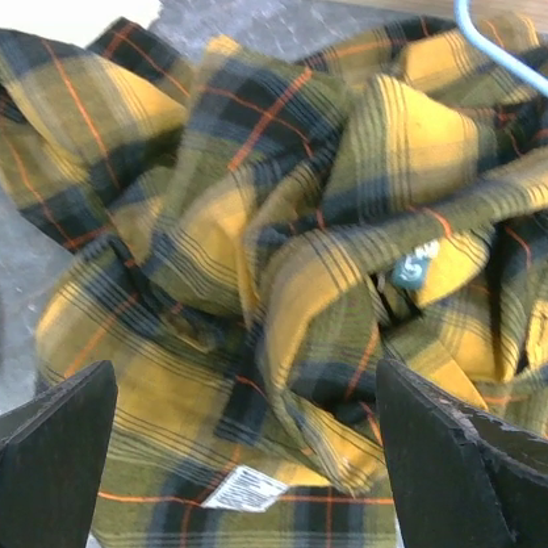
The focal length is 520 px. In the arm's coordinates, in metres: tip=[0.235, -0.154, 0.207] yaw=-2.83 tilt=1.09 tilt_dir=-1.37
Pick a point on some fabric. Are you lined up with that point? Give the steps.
Fabric: pixel (238, 199)
Going straight down, the gripper lands at: (191, 391)
Offset right in the image ≈ 0.012 m
Offset up in the image ≈ 0.082 m
Image right, in the arm's axes = (cos(yaw), sin(yaw)) = (cos(-2.83), sin(-2.83)) = (-0.952, -0.307)
Image up, in the arm's axes = (-sin(yaw), cos(yaw)) = (0.307, -0.952)
Move = offset right × image right + offset up × image up = 0.012 × (-0.952, -0.307) + 0.082 × (0.307, -0.952) = (0.014, -0.082) m
Goal = tip + move = (0.235, -0.154) + (0.014, -0.082) = (0.249, -0.236) m
Distance to move = √(0.014² + (-0.082)²) = 0.083 m
Lined up (within 0.02 m)? 0.083 ≥ 0.02, so no
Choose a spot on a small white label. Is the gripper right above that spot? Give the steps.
Small white label: pixel (247, 490)
Going straight down, the gripper lands at: (191, 391)
Offset right in the image ≈ 0.033 m
Offset up in the image ≈ -0.056 m
Image right, in the arm's axes = (cos(yaw), sin(yaw)) = (cos(-2.83), sin(-2.83)) = (-0.952, -0.307)
Image up, in the arm's axes = (-sin(yaw), cos(yaw)) = (0.307, -0.952)
Move = offset right × image right + offset up × image up = 0.033 × (-0.952, -0.307) + (-0.056) × (0.307, -0.952) = (-0.049, 0.043) m
Goal = tip + move = (0.235, -0.154) + (-0.049, 0.043) = (0.186, -0.111) m
Distance to move = √((-0.049)² + 0.043²) = 0.065 m
Lined up (within 0.02 m)? 0.065 ≥ 0.02, so no
